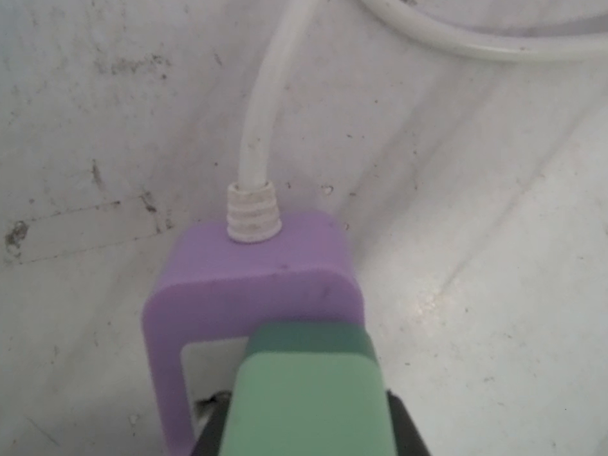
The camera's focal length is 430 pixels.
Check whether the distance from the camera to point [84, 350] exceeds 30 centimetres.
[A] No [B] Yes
A
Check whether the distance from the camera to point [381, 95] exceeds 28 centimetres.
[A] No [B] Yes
A
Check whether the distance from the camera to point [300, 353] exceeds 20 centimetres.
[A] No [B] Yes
A
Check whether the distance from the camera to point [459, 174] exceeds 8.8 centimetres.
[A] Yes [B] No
A
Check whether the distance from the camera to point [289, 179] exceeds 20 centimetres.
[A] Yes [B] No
B
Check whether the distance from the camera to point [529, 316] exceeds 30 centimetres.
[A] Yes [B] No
B
